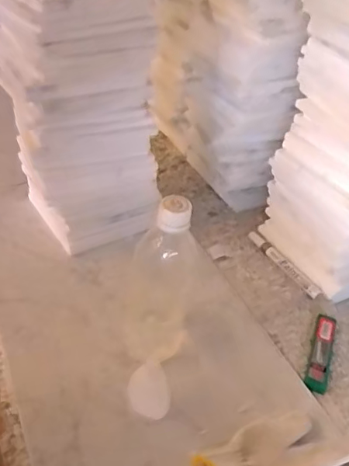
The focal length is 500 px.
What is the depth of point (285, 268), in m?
0.710
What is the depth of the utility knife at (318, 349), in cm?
60.1
